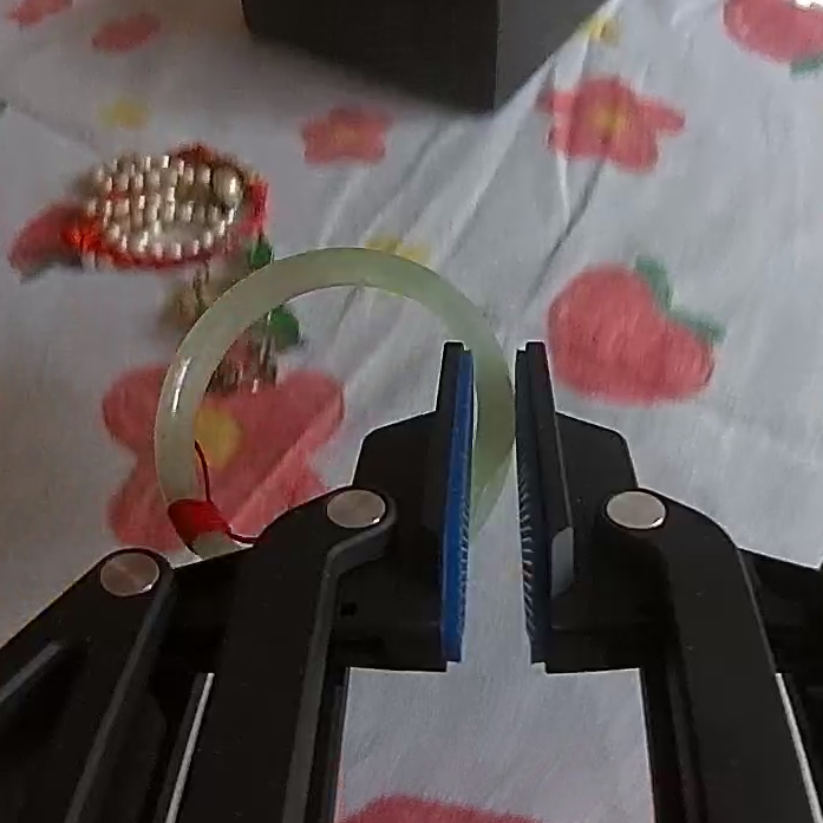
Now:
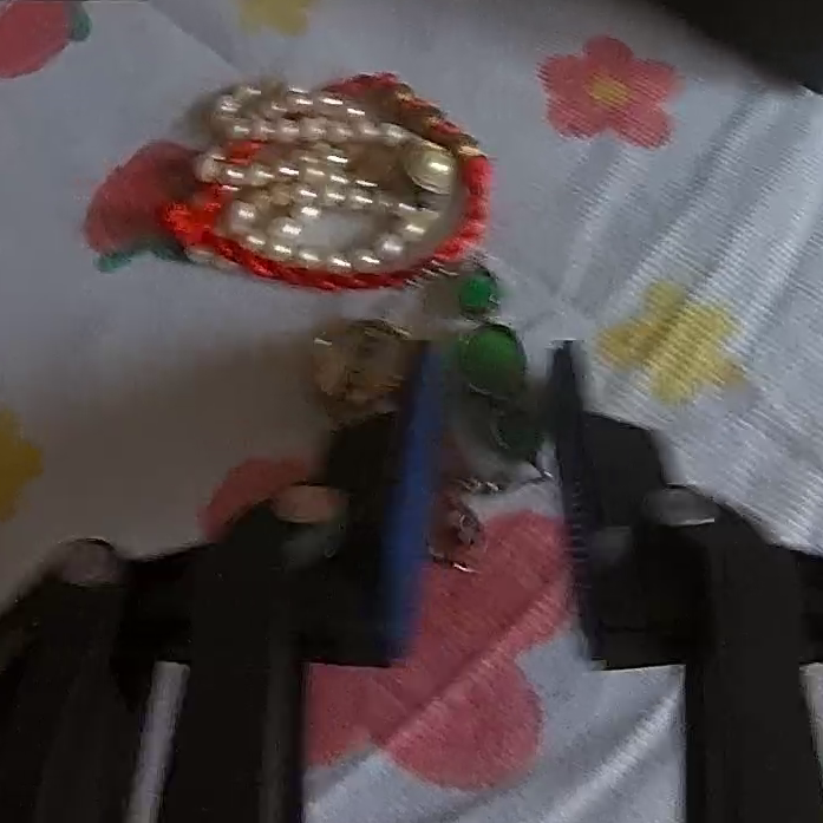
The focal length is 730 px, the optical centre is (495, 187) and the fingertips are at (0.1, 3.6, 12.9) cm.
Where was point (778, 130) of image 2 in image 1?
[463, 141]
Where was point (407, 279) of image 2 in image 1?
[219, 254]
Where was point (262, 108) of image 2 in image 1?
[122, 173]
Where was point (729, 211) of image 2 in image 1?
[426, 192]
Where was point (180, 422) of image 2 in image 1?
[85, 355]
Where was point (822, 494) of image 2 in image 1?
[501, 338]
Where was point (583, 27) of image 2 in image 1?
[329, 101]
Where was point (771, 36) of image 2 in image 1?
[450, 82]
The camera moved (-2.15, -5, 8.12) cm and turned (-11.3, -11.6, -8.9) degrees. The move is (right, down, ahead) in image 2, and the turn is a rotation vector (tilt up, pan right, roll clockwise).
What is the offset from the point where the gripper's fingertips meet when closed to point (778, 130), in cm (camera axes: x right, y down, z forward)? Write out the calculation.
Same point in image 1: (463, 141)
Lens distortion: too large to triangulate
Depth by eye ≈ 16.6 cm
Right of the camera ≈ 6.8 cm
Down from the camera ≈ -1.4 cm
Offset = (right, down, depth) − fingertips = (6.8, -1.4, 16.6) − (0.1, 3.6, 12.9) = (6.7, -5.0, 3.7) cm
Is that point where the fingertips would close? no
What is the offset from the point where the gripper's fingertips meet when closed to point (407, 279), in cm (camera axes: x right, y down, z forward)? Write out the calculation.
Same point in image 1: (219, 254)
Lens distortion: small
With the camera's turn undone = (219, 254) rotated by (11.3, 11.6, 8.9) degrees = (381, 79)
Parallax in y = 79 − 279 = -200 px
Pixels from centre = 79 − 187 = -108 px
Depth = (focal length × move down − pixels from centre × move ahead) / parallax = (730 × (-5) − (-108) × 8.12) / (-200) = (-3650 − (-876.96)) / (-200) = -2773.04 / (-200) = 13.9 cm
Right of the camera = (x − centre x) × depth / focal length = (407 − 495) × 13.9 / 730 = -1.7 cm
Down from the camera = (y − centre y) × depth / focal length = (279 − 187) × 13.9 / 730 = 1.8 cm
Offset = (right, down, depth) − fingertips = (-1.7, 1.8, 13.9) − (0.1, 3.6, 12.9) = (-1.8, -1.8, 1.0) cm
Is that point where the fingertips would close? maybe
